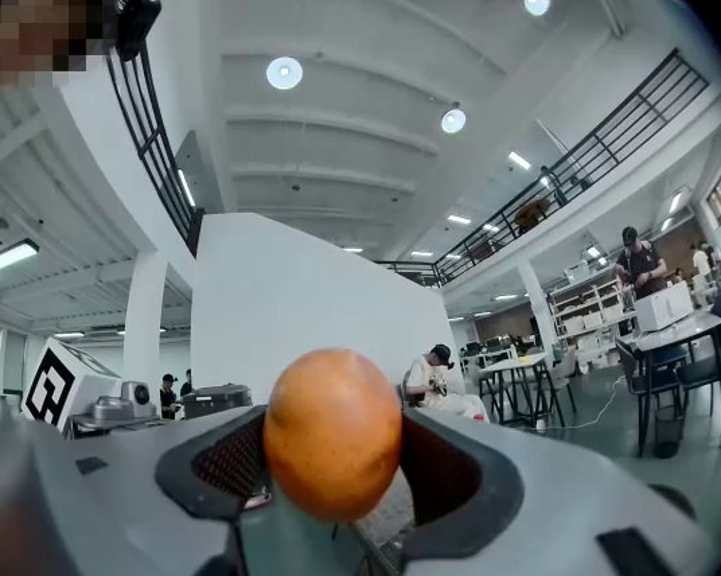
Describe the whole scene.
In the foreground, a grey and black gripper holds a round orange object that looks like a fruit. Behind it is a spacious white room with a high ceiling, round lamps and an upper level with black railings. Several people are around the room, with tables and chairs on the right and a black-and-white marker on the left.

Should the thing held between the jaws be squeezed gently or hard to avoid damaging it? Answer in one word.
Gently

The point at [384, 350] to the orange round fruit at [332, 431], how far? A rough figure will do. Write numbers in words.
two hundred sixty-three centimetres

From this vantage point, how far off is the point at [492, 339]? A rough figure will do. Write numbers in words.
six hundred forty-eight centimetres

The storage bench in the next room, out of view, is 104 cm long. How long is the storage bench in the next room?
104 cm

Which has more distance from the camera: the point at [384, 350] or the orange round fruit at [332, 431]?
the point at [384, 350]

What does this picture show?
A gripper holds a round orange object, which looks like a fruit, in a large indoor workspace with people in the background.

